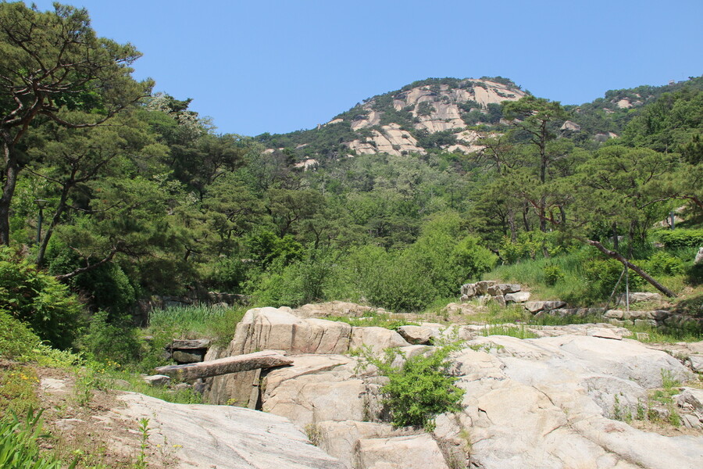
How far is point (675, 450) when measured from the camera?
4895 millimetres

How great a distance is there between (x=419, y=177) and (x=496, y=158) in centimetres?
4498

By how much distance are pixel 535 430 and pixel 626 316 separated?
8.51m

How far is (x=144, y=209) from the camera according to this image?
16.3 m

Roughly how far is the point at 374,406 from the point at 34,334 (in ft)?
17.5

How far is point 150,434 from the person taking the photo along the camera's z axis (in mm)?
3658

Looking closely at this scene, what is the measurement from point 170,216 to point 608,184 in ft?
59.2

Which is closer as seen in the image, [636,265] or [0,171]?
[636,265]

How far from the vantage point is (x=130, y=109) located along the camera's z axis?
14.5m

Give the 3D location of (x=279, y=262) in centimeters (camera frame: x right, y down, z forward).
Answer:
(-382, 147, 2388)

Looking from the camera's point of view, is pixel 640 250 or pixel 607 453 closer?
pixel 607 453

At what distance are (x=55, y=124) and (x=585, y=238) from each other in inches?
779

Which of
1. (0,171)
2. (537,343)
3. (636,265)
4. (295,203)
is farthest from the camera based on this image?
(295,203)

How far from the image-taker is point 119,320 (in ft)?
48.0

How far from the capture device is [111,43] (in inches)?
449

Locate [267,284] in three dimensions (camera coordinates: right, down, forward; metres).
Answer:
(-3.59, 2.12, 19.34)

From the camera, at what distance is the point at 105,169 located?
14656 mm

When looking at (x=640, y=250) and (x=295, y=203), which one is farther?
(x=295, y=203)

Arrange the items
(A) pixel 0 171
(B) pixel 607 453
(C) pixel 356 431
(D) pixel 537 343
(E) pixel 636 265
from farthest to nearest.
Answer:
(A) pixel 0 171 > (E) pixel 636 265 > (D) pixel 537 343 > (C) pixel 356 431 > (B) pixel 607 453

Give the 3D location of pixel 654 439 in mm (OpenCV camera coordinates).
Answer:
(3424, 2313, 5098)

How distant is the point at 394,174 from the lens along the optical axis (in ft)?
246

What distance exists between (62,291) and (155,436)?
220 inches

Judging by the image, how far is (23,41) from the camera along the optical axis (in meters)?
10.8
